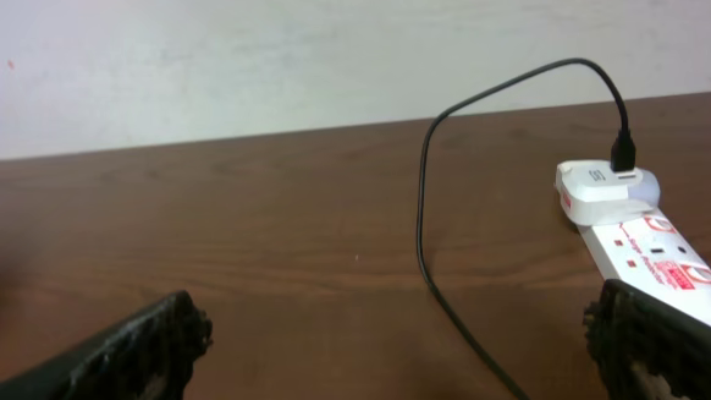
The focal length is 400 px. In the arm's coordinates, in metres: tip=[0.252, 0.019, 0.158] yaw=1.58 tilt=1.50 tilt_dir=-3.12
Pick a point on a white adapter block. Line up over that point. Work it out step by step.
White adapter block: at (644, 255)
Going straight down, the gripper lands: below the picture
Error right in the picture ≈ 0.166 m
Error up in the picture ≈ 0.158 m
Picture right, in the arm's axes = (cos(yaw), sin(yaw)) = (cos(1.58), sin(1.58)) = (-0.009, 1.000)
Picture up, in the arm's axes = (-sin(yaw), cos(yaw)) = (-1.000, -0.009)
Move = error right × picture right + error up × picture up = 0.166 × (-0.009, 1.000) + 0.158 × (-1.000, -0.009) = (-0.159, 0.165) m
Target = tip + move = (0.252, 0.019) + (-0.159, 0.165) = (0.093, 0.184) m
Length of the move = √((-0.159)² + 0.165²) = 0.229 m
Lined up before the move (within 0.02 m)? 0.229 ≥ 0.02, so no
